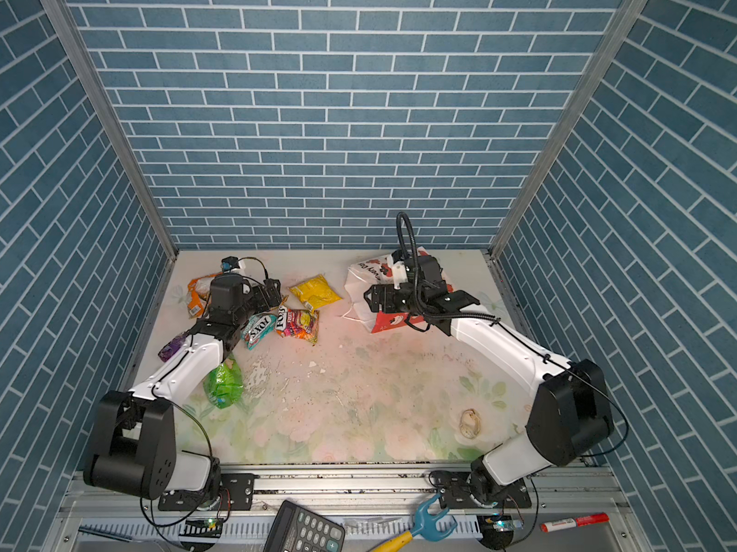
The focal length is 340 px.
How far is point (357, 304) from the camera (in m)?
1.10
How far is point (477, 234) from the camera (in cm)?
123.9
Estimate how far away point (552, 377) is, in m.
0.46
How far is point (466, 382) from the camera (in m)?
0.93
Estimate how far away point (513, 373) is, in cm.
51.2
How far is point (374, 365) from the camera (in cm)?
95.8
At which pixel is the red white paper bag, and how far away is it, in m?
(364, 273), 0.981 m
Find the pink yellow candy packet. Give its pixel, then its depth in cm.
(303, 323), 97.1 cm
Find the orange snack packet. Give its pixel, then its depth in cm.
(202, 284), 107.4 cm
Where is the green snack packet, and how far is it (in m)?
(256, 327), 0.979 m
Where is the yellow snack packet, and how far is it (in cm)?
(316, 291), 108.6 cm
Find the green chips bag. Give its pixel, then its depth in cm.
(226, 379), 80.5 cm
